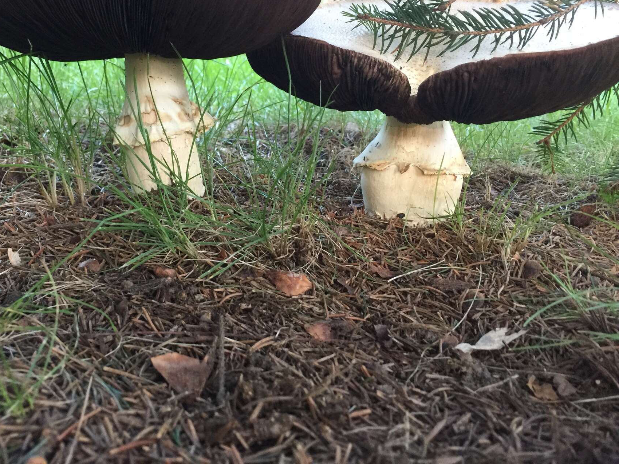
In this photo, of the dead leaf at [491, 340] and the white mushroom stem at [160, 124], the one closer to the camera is the dead leaf.
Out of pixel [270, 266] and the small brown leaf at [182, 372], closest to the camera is the small brown leaf at [182, 372].
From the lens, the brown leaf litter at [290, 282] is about 26 cm away.
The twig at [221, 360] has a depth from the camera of 21 cm.
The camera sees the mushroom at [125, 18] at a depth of 27 cm.
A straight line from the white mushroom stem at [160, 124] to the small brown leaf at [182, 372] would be 15 cm long.
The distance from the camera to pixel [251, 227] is 29 cm.
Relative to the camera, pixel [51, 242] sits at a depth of 28 cm.
